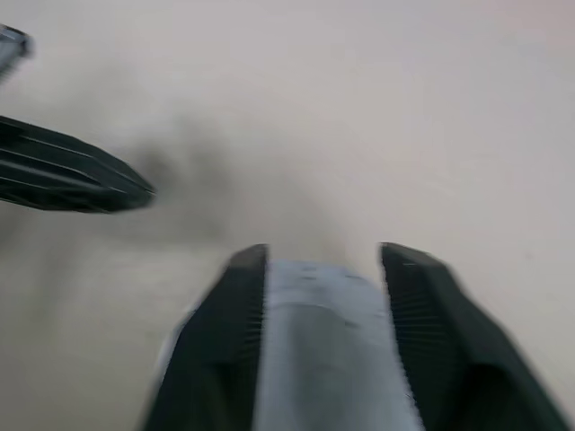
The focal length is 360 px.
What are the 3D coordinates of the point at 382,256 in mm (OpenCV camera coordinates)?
(28, 12, 100)

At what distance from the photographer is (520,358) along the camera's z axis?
6.1 centimetres

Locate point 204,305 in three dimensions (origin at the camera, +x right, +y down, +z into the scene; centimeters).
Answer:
(-1.5, 1.7, 6.9)

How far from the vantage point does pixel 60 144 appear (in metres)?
0.151

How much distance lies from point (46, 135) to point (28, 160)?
1.4cm

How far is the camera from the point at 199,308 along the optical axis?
6.8 centimetres

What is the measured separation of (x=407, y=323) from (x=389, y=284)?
1.4 centimetres

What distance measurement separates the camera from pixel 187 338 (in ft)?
0.205

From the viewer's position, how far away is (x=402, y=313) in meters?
0.081

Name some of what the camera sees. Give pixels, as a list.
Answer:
- grey lid (327,349)

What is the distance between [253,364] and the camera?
0.069 meters

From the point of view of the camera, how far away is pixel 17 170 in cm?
14.1

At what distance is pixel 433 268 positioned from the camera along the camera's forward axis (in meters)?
0.077
